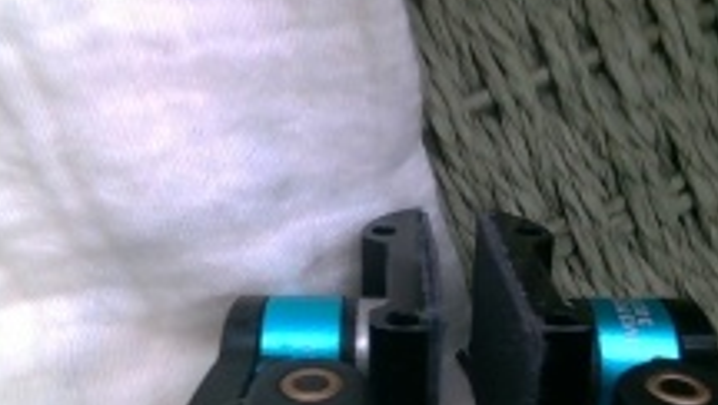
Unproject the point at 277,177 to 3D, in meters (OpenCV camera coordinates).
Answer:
(-0.012, -0.004, 0.111)

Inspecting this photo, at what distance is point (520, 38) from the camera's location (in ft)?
0.371

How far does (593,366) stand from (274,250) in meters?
0.053

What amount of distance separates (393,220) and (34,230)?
0.055m

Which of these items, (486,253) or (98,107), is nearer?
(486,253)

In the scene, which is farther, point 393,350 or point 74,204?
point 74,204

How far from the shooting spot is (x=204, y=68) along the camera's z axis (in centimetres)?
11.2

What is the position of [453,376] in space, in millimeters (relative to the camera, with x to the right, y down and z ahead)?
(13, 23, 94)

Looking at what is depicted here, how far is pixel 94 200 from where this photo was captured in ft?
0.361

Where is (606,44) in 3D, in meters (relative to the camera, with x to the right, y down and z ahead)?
(0.039, -0.025, 0.113)

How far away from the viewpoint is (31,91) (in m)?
0.110

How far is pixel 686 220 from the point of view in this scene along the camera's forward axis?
0.113 metres

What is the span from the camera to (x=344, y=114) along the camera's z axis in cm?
11.2

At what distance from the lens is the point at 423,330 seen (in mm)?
77

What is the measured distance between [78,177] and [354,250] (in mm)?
43

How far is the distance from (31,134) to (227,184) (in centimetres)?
3.0

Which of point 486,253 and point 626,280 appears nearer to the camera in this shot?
point 486,253

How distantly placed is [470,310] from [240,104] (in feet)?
0.154

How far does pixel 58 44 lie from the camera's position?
111mm

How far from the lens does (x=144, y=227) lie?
0.362ft

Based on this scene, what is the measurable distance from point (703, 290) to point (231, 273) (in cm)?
7.4
